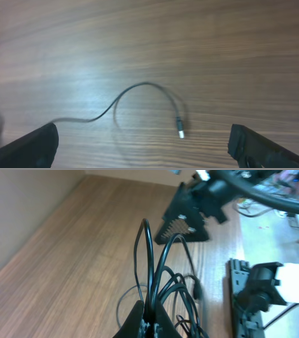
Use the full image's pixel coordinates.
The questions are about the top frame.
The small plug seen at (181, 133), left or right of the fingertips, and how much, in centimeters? Right by 5.9 centimeters.
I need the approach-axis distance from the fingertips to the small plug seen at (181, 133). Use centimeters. 16.6 centimeters.
